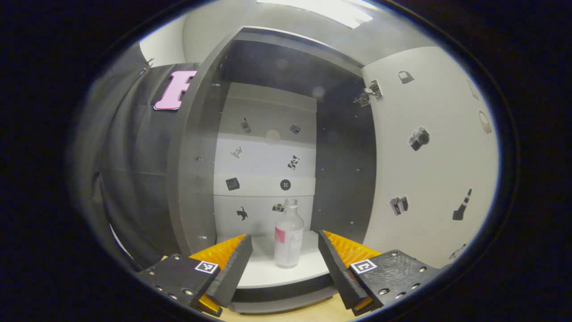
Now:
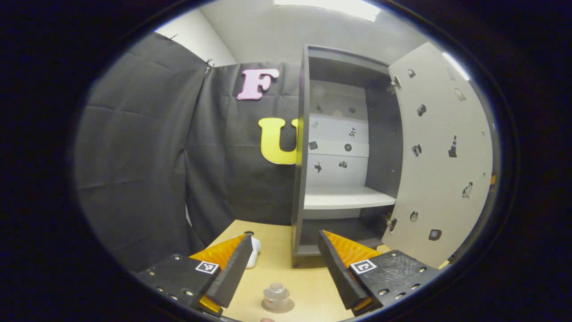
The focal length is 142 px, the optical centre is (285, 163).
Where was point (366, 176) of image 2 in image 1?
[311, 219]
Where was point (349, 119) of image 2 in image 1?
[290, 143]
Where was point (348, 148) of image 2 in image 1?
[286, 186]
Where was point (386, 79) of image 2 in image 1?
[357, 85]
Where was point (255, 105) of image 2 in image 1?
[171, 118]
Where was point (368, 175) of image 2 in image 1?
[314, 219]
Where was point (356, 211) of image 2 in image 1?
hidden
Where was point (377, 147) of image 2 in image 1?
[328, 185]
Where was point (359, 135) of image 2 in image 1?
[303, 165]
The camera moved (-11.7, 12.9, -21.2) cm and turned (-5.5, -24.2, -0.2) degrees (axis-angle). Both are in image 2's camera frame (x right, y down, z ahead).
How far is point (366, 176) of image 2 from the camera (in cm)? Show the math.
Same point in image 1: (311, 219)
Lens distortion: too large to triangulate
Depth ≈ 67.2 cm
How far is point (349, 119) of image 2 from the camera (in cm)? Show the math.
Same point in image 1: (290, 143)
Lens distortion: too large to triangulate
Depth ≈ 66.5 cm
